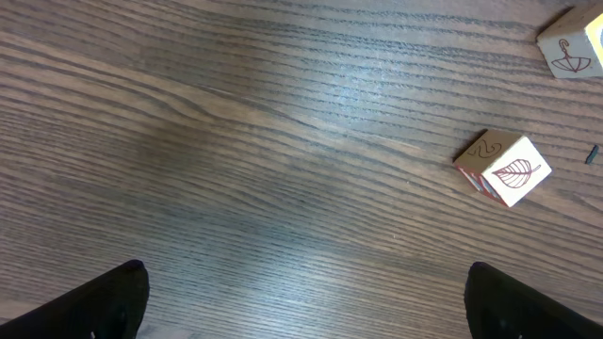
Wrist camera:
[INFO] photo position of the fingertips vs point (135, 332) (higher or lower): higher
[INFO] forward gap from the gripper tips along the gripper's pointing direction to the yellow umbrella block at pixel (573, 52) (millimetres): 104
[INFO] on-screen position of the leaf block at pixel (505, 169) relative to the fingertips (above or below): above
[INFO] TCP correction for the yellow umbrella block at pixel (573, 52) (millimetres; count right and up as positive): [146, 58]
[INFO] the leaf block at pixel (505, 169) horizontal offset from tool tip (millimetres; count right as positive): 111
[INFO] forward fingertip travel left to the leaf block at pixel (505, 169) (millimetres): 79
